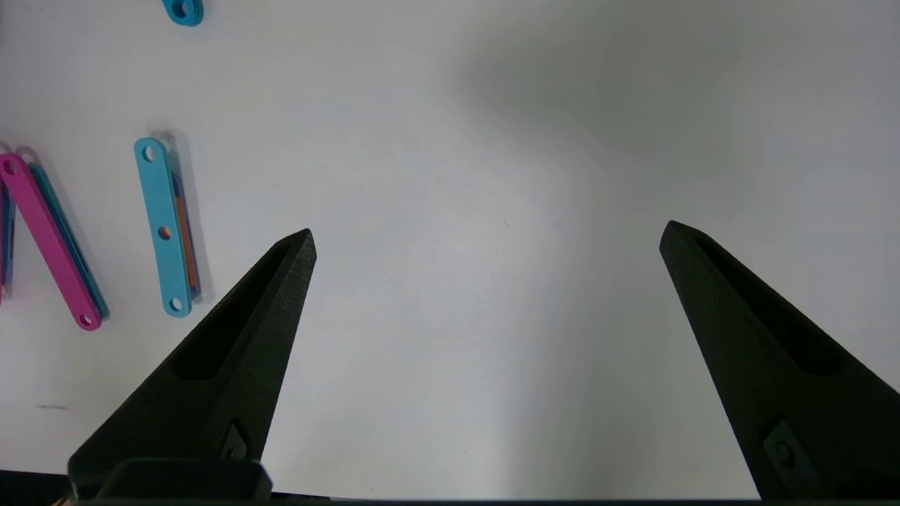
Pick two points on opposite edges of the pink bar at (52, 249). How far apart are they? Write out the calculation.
True size: about 12.8 cm
Endpoints: (5, 154), (93, 330)
Size in the image = sqrt((93 - 5)^2 + (330 - 154)^2) = 197 px
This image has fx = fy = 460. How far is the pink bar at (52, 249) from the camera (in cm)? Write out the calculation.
Distance from the camera = focal length * true size / size in the image = 460 * 12.8 / 197 = 29.9 cm
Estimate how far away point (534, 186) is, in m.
0.253
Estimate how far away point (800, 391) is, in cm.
7.4
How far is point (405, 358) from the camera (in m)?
0.298
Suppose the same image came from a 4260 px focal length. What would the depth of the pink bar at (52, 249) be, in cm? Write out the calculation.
Distance from the camera = focal length * true size / size in the image = 4260 * 12.8 / 197 = 276.8 cm
